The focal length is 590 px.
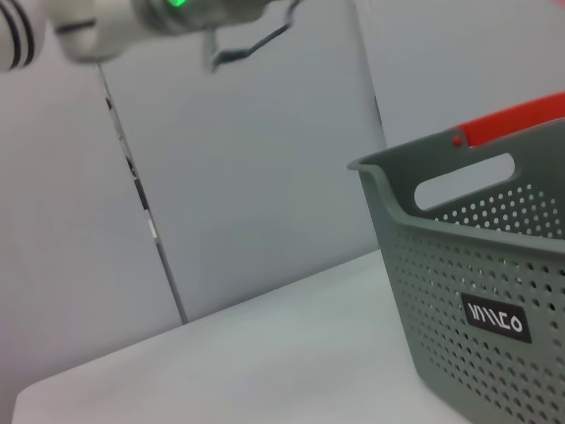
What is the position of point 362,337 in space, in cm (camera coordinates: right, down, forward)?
(8.5, 13.3, 62.6)

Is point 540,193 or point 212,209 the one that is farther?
point 212,209

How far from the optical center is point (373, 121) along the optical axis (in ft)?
2.972

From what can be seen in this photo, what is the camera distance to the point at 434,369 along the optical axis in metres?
0.456

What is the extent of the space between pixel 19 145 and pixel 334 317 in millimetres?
450

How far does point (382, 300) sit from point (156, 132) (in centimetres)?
37.6

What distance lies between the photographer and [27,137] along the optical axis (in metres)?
0.772

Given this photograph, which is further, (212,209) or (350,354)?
(212,209)

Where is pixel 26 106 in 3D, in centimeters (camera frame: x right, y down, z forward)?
(-32.1, -13.2, 76.6)

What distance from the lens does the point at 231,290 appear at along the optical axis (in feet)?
2.871

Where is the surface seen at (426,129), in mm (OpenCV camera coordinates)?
(198, -114, 816)

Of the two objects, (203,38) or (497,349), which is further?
(203,38)

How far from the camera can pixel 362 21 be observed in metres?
0.864

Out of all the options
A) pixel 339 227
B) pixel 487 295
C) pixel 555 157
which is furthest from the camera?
pixel 339 227

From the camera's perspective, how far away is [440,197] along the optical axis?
838 mm

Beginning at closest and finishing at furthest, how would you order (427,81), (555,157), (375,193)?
(375,193) < (555,157) < (427,81)

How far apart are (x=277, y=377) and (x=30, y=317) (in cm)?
38.5

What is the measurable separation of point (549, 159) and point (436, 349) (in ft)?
0.772

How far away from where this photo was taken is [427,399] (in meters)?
0.480

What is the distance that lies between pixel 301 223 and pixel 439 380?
0.461 m

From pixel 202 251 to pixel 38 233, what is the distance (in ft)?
0.701

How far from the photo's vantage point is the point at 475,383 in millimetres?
398

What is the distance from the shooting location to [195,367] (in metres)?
0.679
